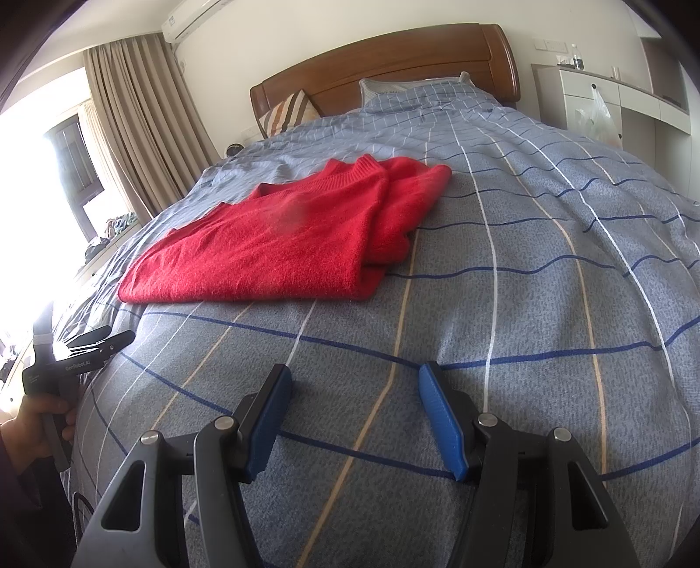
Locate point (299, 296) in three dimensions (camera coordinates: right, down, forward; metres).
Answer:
(-0.031, -0.002, 0.152)

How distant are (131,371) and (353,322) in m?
0.173

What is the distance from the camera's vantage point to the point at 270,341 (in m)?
0.135

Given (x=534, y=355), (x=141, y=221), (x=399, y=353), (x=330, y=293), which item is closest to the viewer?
(x=534, y=355)

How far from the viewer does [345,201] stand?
20.9 centimetres

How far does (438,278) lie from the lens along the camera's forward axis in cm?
13.6

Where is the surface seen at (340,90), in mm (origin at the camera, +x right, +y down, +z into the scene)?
(-89, -1330, 1325)

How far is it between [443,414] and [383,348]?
4.5 cm

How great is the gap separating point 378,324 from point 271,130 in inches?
74.62

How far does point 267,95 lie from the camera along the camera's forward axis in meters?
1.463

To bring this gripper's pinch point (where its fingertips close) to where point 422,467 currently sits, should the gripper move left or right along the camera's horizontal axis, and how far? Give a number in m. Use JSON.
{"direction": "right", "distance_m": 0.021}

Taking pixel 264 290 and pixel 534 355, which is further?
pixel 264 290

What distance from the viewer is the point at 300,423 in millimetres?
97

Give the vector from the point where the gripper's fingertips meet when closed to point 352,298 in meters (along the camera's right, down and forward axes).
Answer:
(-0.002, -0.037, 0.012)

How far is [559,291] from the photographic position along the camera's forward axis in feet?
0.322

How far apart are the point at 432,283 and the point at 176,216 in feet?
2.561

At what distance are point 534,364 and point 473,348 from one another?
2.7 centimetres

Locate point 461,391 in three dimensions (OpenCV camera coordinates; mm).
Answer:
(37, 32, 84)

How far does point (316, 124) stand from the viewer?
3.742 ft

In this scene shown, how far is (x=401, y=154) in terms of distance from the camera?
0.316 meters

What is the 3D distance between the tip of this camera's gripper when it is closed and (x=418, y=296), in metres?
0.049

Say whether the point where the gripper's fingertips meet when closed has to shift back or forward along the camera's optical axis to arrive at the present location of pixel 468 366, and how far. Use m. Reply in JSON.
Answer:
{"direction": "back", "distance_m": 0.032}

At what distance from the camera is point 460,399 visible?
80mm

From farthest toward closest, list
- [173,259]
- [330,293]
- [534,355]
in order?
[173,259]
[330,293]
[534,355]

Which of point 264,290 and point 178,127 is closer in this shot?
point 264,290

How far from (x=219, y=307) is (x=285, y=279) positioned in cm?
6.1

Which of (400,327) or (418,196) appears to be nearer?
(400,327)
